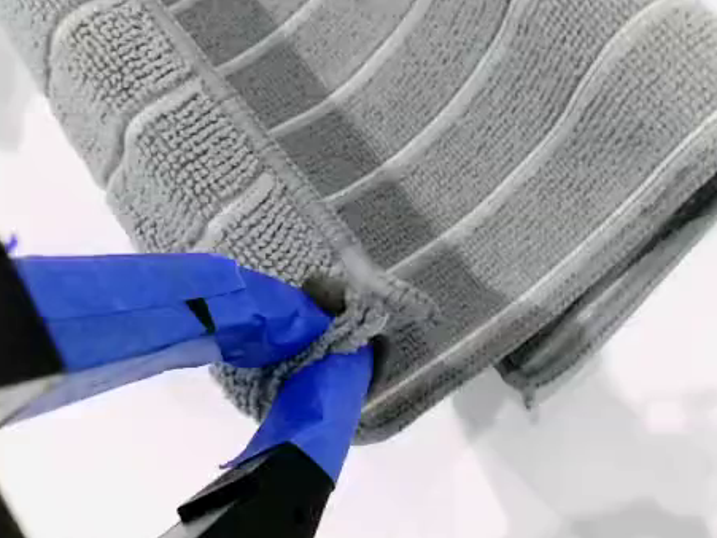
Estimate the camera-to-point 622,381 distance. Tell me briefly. Along the camera's viewing axis, point 622,381 is 0.179 meters out.
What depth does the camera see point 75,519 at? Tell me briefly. The distance between the lens and point 75,519 is 0.320 meters.
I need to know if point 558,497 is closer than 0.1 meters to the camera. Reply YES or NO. NO
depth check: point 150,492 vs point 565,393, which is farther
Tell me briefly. As for point 150,492 and point 565,393, the farther away is point 150,492.
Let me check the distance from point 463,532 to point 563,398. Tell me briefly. Point 463,532 and point 563,398 are 0.051 meters apart.
